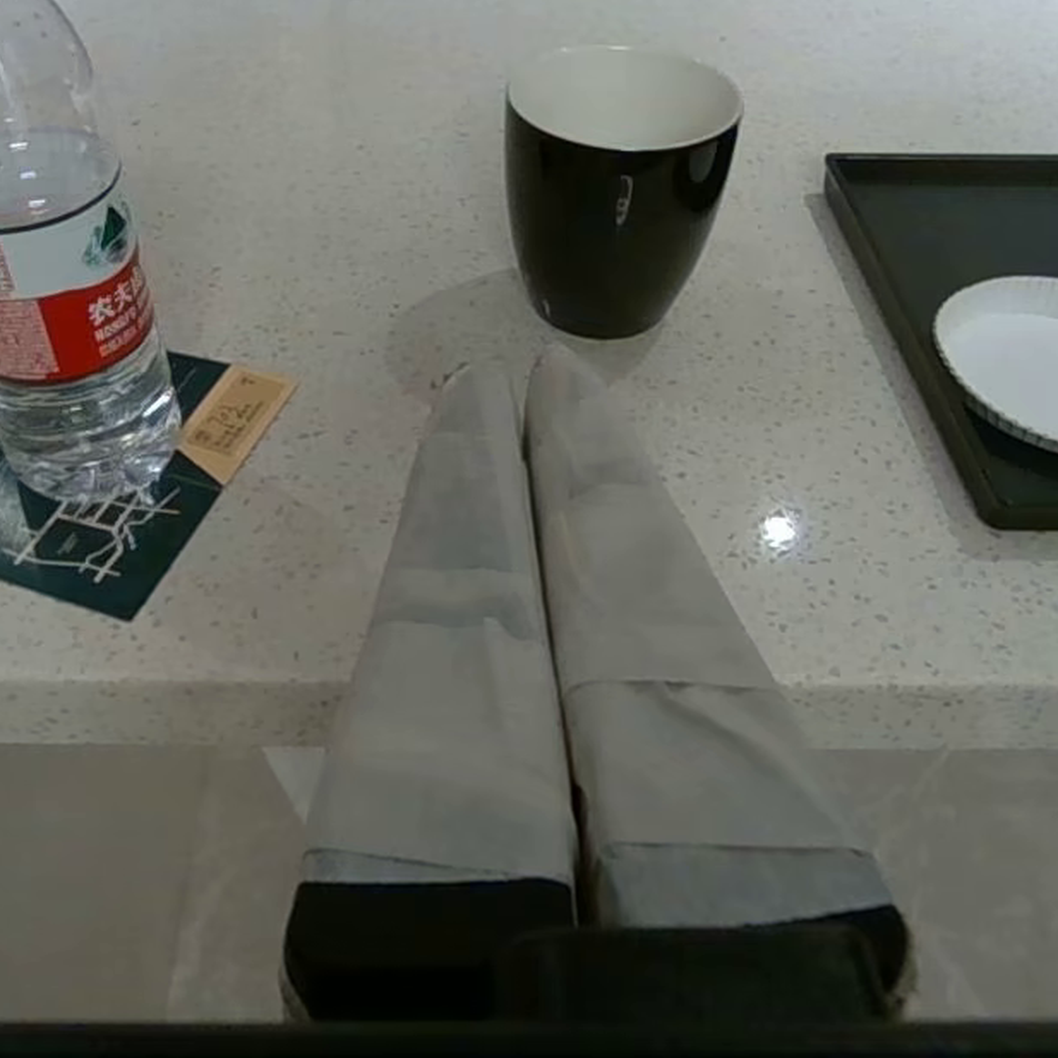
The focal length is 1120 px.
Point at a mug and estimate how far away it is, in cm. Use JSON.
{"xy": [625, 117], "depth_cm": 47.9}
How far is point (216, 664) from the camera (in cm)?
35.7
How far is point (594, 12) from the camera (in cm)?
75.2
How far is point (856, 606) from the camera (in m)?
0.375
